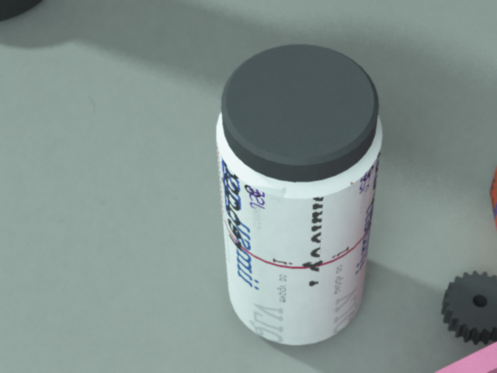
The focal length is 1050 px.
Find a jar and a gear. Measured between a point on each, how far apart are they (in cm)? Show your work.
Jar: at (297, 189), depth ~ 40.6 cm
Gear: at (472, 307), depth ~ 50.9 cm
Offset in the image plane ~ 10.6 cm
Depth offset = 50.9 - 40.6 = 10.3 cm
Total distance = sqrt(offset in the image plane**2 + depth offset**2) = sqrt(10.6**2 + 10.3**2) = 14.8 cm
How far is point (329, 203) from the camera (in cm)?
41.3
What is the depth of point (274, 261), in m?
0.45
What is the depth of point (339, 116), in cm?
40.5
